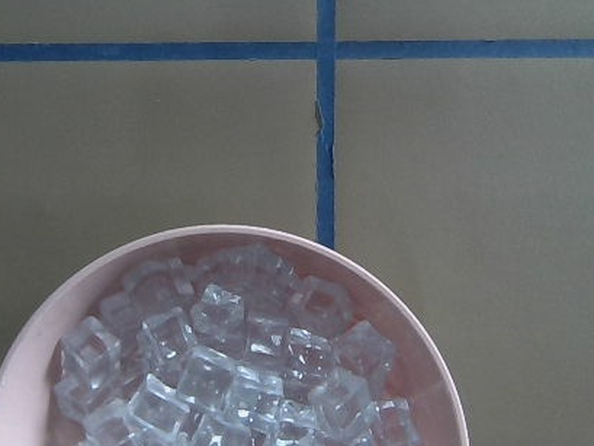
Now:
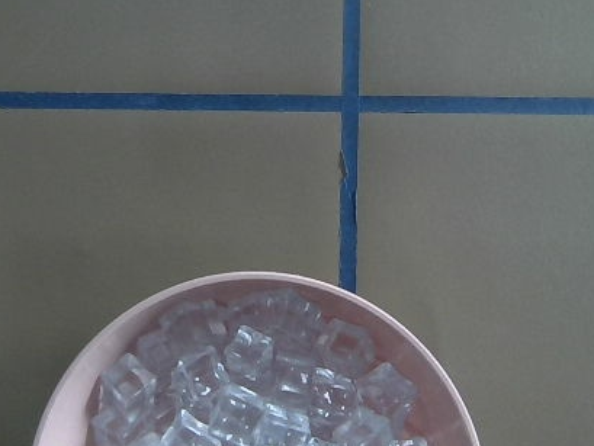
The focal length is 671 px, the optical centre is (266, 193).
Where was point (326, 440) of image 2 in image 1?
[301, 403]
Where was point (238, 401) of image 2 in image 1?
[208, 364]
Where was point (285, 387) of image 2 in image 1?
[257, 348]
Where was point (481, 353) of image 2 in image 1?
[466, 311]
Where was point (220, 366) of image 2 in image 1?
[187, 328]
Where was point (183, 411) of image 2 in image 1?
[149, 376]
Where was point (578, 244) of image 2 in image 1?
[568, 195]
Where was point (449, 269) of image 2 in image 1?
[432, 224]
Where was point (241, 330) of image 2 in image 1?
[209, 289]
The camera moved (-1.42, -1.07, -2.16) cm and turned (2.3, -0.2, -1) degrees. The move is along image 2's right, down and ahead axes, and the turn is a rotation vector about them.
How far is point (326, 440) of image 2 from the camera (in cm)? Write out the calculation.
Match in image 1: (301, 403)
Lens distortion: small
Without the rotation = (301, 403) rotated by (-2.3, 0.2, 1) degrees = (300, 434)
Shift in x = 300 - 326 = -26 px
Pixels from centre = 300 - 266 = 34 px
Depth = (focal length * move right - pixels from centre * move ahead) / shift = (671 * (-1.42) - 34 * (-2.16)) / (-26) = (-952.82 - (-73.44)) / (-26) = -879.38 / (-26) = 33.8 cm
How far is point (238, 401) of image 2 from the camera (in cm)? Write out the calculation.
Match in image 1: (208, 364)
Lens distortion: small
Without the rotation = (208, 364) rotated by (-2.3, 0.2, 1) degrees = (206, 392)
Shift in x = 206 - 238 = -32 px
Pixels from centre = 206 - 266 = -60 px
Depth = (focal length * move right - pixels from centre * move ahead) / shift = (671 * (-1.42) - (-60) * (-2.16)) / (-32) = (-952.82 - 129.6) / (-32) = -1082.42 / (-32) = 33.8 cm
